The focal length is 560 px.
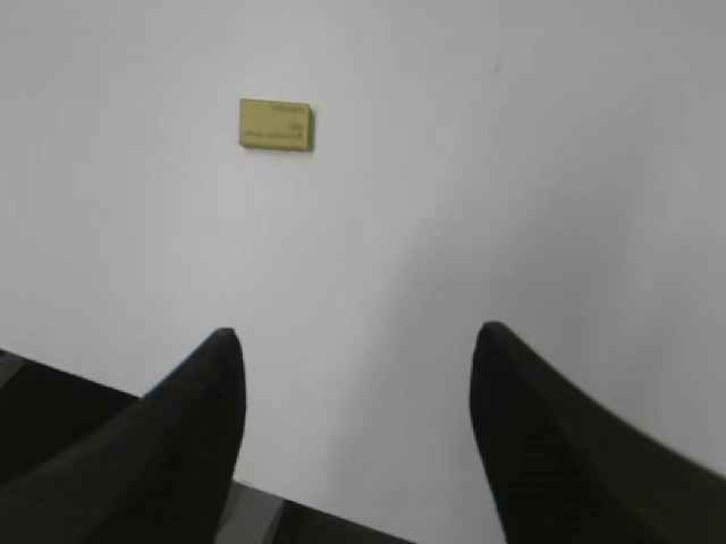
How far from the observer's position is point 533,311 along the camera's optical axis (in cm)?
26.7

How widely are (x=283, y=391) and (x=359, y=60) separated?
0.532 feet

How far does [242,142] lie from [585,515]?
0.220 meters

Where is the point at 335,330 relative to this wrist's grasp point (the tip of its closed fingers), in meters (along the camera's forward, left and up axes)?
(0.148, 0.013, -0.013)

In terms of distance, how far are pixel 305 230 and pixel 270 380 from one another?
0.075 meters

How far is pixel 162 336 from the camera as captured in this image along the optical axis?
27.0 cm

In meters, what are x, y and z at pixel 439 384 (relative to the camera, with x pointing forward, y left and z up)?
(0.270, -0.036, -0.065)

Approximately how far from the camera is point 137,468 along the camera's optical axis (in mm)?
71

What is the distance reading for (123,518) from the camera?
0.206 feet

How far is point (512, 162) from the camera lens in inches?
10.37

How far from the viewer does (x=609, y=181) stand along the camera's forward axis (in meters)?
0.264

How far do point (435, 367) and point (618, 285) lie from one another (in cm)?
9.6

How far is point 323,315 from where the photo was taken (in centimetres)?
26.8

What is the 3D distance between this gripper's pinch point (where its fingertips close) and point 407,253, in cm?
14.9

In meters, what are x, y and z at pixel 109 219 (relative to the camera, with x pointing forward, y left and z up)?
(0.266, 0.122, 0.015)

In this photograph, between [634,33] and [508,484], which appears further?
[634,33]

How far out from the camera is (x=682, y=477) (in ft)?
0.221

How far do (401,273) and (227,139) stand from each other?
10.4 centimetres

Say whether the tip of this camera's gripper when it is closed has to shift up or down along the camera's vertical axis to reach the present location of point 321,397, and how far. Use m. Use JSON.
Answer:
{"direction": "down", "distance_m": 0.045}

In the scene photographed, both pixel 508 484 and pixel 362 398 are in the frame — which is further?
pixel 362 398

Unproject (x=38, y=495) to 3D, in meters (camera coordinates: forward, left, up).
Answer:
(0.064, 0.038, -0.028)

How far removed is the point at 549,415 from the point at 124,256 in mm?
234

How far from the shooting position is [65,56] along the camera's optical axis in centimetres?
26.2

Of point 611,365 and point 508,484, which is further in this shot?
point 611,365

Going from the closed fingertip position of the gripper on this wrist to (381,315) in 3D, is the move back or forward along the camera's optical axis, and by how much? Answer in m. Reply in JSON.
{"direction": "forward", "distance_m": 0.147}
